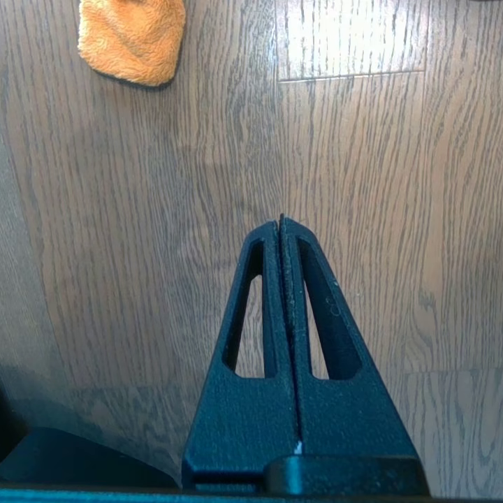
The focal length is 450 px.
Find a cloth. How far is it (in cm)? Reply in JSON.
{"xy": [130, 28], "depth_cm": 34.3}
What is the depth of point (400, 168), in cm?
41.2
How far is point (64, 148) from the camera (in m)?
0.411
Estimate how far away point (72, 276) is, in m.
0.458
